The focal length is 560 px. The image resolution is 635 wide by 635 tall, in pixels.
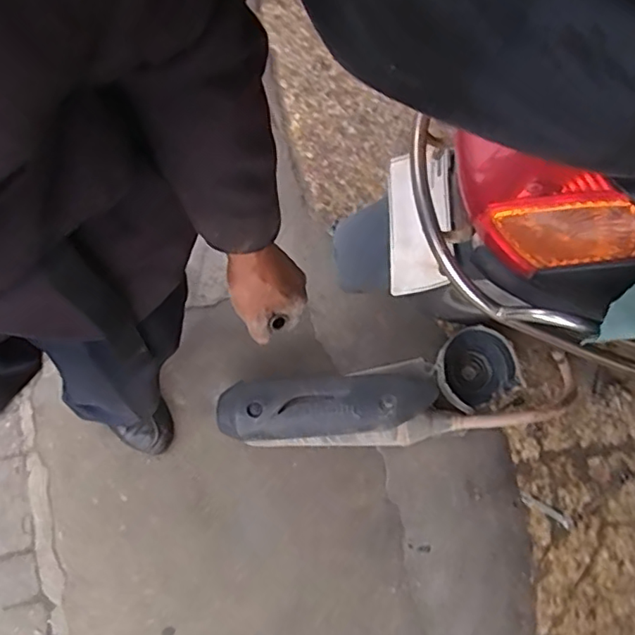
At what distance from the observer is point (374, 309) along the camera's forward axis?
47.87 inches

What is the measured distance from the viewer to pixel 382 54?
0.951 ft

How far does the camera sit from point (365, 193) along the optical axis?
128.6 centimetres

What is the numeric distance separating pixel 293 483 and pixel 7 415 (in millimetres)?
673

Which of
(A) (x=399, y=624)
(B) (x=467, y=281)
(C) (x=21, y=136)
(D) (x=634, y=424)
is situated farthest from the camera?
(D) (x=634, y=424)

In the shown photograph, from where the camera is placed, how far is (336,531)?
3.717 feet

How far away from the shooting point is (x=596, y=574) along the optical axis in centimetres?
113.3

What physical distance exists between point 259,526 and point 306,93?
3.235ft

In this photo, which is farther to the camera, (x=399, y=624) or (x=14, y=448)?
(x=14, y=448)

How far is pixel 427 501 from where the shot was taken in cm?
113.3

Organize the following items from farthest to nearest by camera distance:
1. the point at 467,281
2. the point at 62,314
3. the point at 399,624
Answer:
the point at 399,624
the point at 467,281
the point at 62,314

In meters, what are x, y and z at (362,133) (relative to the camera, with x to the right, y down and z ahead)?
(0.107, -0.439, 1.336)

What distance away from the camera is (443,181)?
0.76 m

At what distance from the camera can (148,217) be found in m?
0.49

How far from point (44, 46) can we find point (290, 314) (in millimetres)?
416

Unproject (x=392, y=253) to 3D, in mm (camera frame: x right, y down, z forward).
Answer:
(106, -90, 795)

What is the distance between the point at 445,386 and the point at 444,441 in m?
0.14

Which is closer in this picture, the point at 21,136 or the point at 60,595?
the point at 21,136

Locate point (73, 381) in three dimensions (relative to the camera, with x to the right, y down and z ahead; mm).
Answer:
(-318, 83, 731)

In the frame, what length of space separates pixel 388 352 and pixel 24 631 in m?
0.96

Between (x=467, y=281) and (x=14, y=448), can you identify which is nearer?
(x=467, y=281)

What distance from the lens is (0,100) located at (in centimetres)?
16.3

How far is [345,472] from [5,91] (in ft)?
3.52
